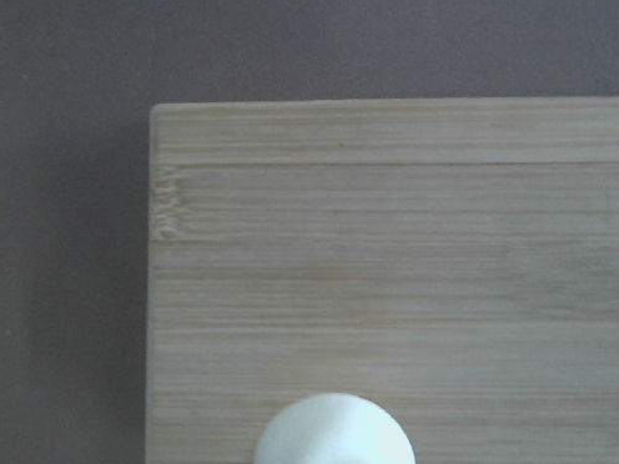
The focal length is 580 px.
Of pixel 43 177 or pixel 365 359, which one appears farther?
pixel 43 177

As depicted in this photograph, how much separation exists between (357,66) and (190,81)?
0.056 meters

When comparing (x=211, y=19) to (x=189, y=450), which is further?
(x=211, y=19)

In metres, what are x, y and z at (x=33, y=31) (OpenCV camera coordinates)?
(-0.095, -0.069, 0.193)

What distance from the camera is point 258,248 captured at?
0.172 metres

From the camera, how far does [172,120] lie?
0.175 m

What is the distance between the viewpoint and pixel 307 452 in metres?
0.151

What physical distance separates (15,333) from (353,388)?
0.114 meters

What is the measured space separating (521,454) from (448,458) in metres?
0.021

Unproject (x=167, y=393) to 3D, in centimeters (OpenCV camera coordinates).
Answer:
(-4.2, 4.8, 17.1)

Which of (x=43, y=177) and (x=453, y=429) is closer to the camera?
(x=453, y=429)

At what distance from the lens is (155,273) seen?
0.172 m

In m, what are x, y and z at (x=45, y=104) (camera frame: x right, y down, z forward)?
(-0.090, -0.043, 0.192)

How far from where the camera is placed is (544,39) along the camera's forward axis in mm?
192

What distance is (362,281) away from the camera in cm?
17.2

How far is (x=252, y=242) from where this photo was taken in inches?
6.78

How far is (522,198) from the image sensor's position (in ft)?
0.567

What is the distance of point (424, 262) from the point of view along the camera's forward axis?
17.2 cm

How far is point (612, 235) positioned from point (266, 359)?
108 mm

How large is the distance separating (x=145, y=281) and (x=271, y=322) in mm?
48

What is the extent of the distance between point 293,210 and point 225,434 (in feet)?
0.229
